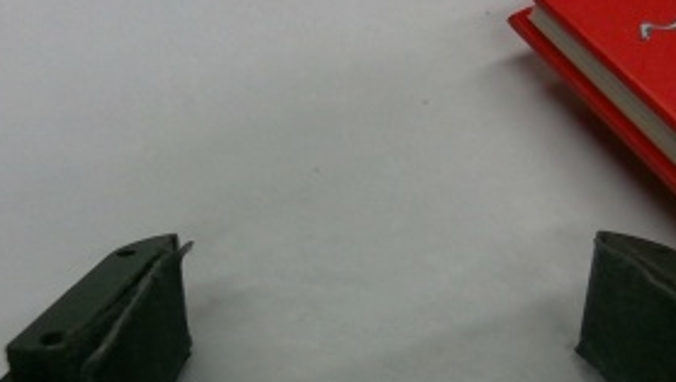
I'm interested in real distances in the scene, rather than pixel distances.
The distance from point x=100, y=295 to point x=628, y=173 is 11.3 cm.
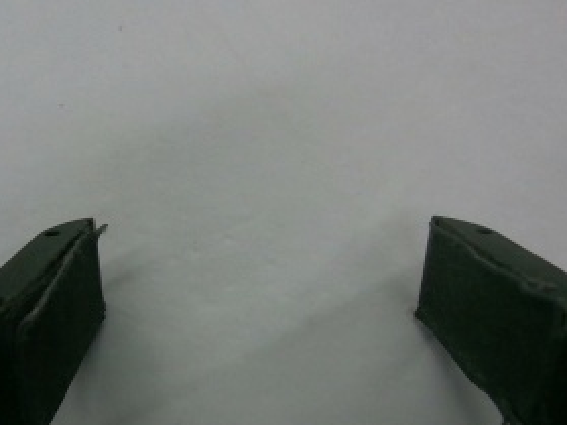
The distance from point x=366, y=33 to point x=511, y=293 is 11.0 cm.
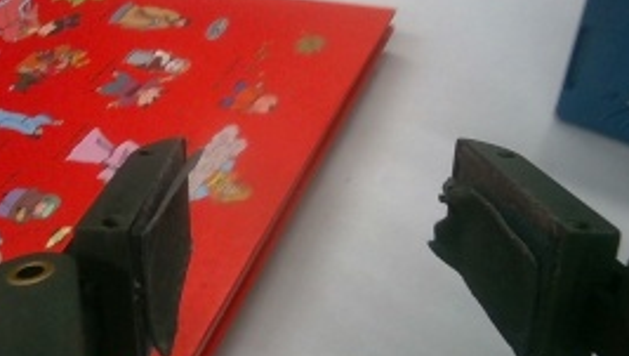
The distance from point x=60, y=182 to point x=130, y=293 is 13.0 cm.
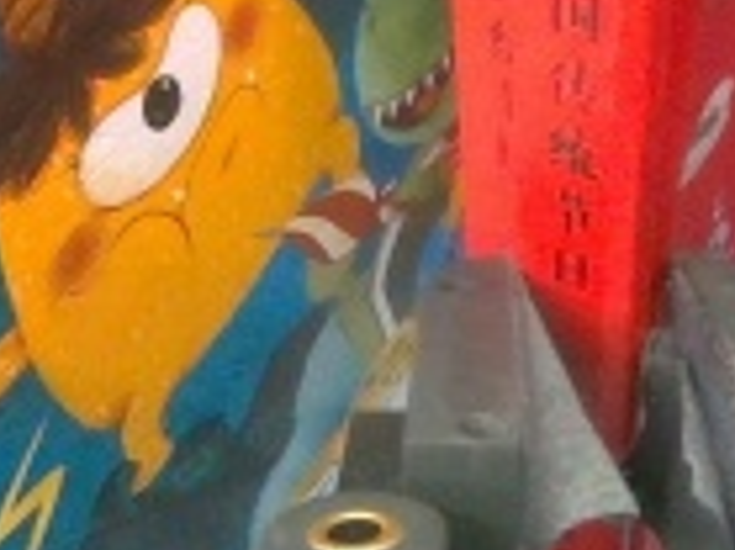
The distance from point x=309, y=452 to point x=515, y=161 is 16.4 cm.
